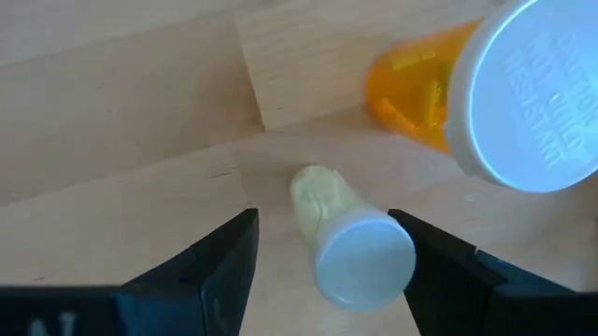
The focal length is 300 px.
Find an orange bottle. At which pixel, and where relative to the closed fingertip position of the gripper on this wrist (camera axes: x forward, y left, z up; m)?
(467, 93), offset (-0.050, -0.023, 0.033)

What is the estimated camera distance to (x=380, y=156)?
0.14 meters

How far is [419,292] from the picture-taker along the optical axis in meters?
0.09

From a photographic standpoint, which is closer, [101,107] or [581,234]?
[101,107]

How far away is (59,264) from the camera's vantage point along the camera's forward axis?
0.13 meters

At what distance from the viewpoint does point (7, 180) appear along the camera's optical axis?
0.400 ft

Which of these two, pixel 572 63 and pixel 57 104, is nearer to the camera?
pixel 572 63

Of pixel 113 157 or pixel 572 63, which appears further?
pixel 113 157

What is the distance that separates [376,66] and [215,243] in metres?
0.10

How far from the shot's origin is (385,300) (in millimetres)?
74

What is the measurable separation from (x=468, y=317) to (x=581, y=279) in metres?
0.17

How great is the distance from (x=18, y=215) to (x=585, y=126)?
0.634 ft

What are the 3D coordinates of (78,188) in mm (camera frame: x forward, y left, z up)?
(126, 93, -9)

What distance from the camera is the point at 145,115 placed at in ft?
0.40

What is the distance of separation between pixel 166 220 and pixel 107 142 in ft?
0.14

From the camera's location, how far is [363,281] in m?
0.07

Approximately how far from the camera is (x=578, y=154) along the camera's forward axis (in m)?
0.07

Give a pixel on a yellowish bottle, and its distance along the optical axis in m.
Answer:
[348,237], 0.070 m

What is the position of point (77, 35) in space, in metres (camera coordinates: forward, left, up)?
(0.112, 0.083, 0.049)
